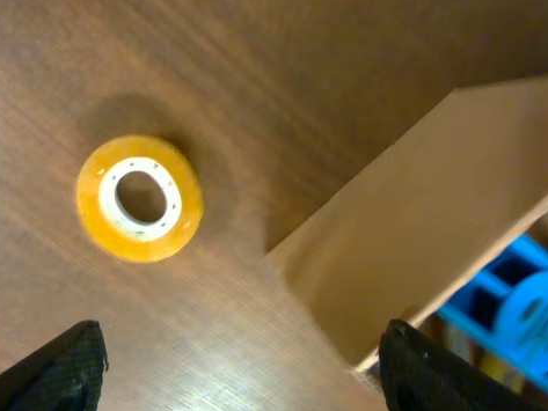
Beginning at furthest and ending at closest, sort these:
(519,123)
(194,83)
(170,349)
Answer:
(170,349) > (194,83) > (519,123)

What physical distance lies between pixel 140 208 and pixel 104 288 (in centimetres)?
4.5

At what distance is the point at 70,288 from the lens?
0.591ft

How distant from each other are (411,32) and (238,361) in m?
0.198

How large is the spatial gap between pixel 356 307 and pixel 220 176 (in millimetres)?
94

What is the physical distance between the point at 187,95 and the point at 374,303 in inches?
4.89

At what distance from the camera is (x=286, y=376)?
0.711 feet

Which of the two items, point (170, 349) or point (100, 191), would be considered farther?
point (170, 349)

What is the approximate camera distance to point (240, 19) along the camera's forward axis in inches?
6.96

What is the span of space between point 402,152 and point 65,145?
16.2 cm

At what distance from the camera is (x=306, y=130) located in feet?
0.635

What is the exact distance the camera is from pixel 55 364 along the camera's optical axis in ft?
0.225

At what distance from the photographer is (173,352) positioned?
198 mm

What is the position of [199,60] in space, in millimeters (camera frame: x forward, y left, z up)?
(176, 35, 69)

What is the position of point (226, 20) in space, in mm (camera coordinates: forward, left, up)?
(175, 23, 87)

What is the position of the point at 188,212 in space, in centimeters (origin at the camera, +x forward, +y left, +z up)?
(16.9, 3.9, -0.3)

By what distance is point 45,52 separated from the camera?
0.160 m

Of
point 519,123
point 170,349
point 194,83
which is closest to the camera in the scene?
point 519,123

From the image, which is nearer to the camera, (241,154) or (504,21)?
(241,154)

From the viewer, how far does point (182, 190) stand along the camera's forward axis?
0.166 metres

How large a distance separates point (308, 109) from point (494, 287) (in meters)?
0.127

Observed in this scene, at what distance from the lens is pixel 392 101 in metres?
0.202

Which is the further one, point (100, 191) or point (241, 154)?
point (241, 154)
